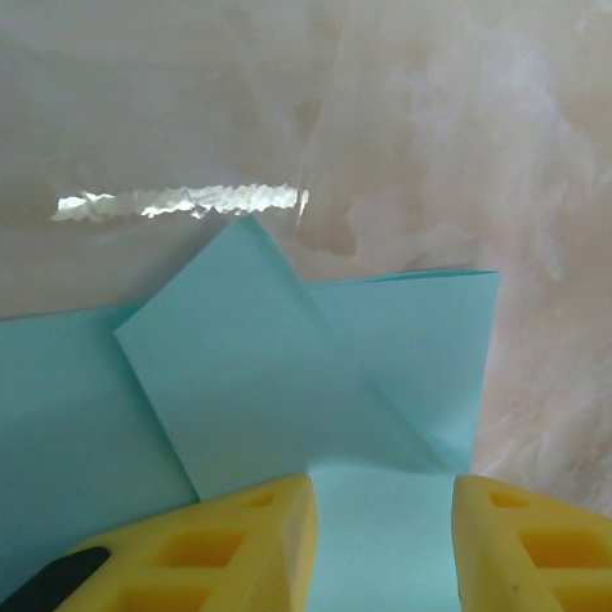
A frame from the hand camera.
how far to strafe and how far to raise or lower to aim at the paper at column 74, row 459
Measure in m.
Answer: 0.040 left, then 0.026 up
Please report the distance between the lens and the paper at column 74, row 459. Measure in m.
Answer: 0.065
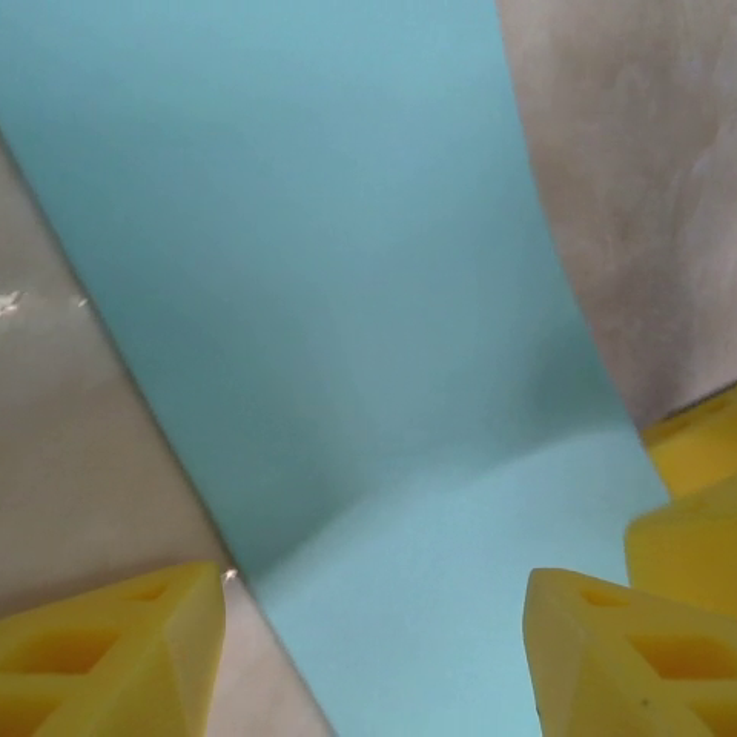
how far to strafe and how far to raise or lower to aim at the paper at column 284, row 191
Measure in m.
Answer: 0.015 left, then 0.055 up
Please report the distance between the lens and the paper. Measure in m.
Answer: 0.099
